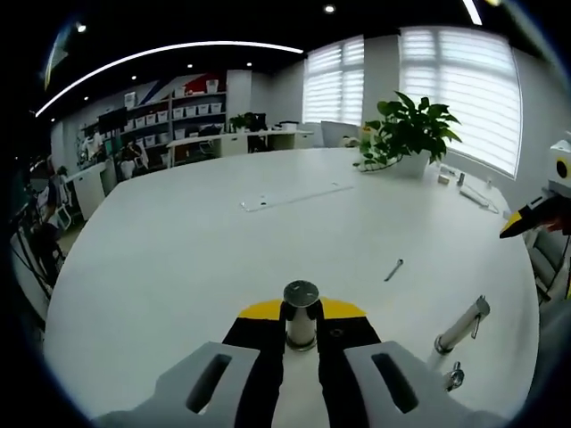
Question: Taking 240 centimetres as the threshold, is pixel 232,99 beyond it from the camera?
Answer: yes

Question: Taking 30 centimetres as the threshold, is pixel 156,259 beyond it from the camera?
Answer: no

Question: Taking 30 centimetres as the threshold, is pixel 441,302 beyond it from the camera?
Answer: no

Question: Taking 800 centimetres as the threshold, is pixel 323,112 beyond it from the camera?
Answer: no

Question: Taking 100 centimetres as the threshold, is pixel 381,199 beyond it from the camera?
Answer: no

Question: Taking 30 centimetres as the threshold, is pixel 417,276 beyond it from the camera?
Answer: no

